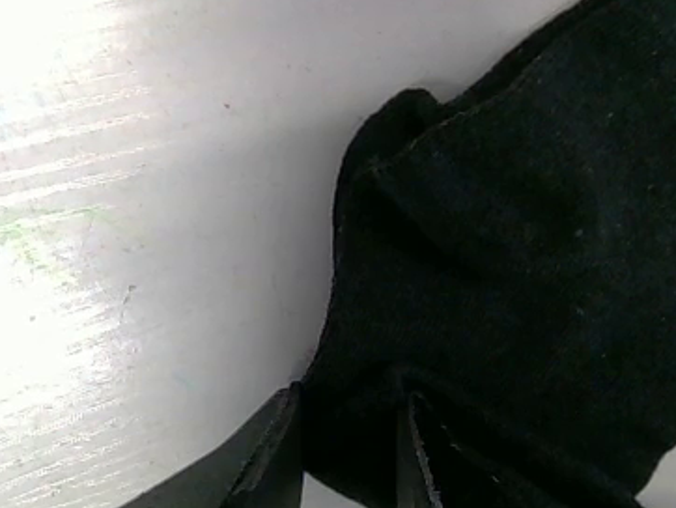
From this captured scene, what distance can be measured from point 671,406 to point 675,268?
0.117 feet

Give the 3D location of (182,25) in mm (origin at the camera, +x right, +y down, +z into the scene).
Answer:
(-25, -37, 124)

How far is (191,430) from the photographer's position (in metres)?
0.149

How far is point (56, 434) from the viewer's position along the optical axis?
5.69 inches

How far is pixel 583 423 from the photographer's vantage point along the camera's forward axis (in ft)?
0.523

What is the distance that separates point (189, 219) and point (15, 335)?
39 millimetres

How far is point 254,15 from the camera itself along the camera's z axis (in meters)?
0.125

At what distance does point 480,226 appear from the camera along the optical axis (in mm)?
139

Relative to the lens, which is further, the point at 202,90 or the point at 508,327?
the point at 508,327

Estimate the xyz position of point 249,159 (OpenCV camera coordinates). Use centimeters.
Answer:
(-1.6, -1.7, 13.3)

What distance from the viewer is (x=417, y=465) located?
3.95 inches

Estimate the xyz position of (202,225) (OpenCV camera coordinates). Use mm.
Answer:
(-24, -5, 135)

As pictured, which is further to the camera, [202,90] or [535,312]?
[535,312]

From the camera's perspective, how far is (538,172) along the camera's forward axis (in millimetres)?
138

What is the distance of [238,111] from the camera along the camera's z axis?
13.0 cm

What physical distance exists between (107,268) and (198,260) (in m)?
0.016

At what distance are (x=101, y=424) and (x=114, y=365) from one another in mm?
14

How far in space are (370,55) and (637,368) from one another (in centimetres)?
9.0

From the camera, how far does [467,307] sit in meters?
0.147
